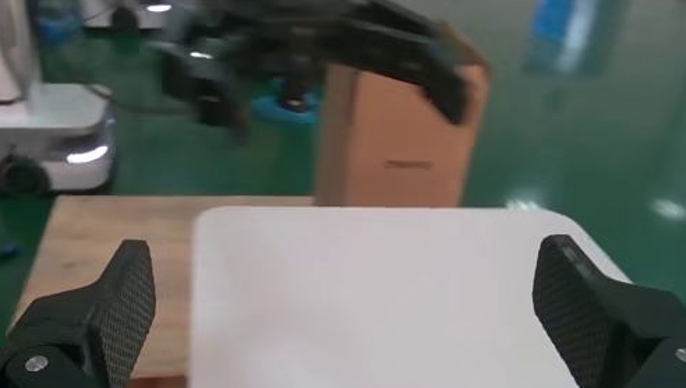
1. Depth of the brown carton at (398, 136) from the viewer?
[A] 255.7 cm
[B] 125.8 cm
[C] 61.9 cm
B
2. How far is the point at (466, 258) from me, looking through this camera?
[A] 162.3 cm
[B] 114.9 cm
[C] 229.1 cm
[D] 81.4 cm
D
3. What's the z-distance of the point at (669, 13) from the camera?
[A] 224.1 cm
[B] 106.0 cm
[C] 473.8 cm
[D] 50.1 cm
C
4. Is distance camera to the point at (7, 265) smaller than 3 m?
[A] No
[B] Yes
B
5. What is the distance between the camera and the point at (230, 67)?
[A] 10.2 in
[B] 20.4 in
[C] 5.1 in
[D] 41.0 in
A
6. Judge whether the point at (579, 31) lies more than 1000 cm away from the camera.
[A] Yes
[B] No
B
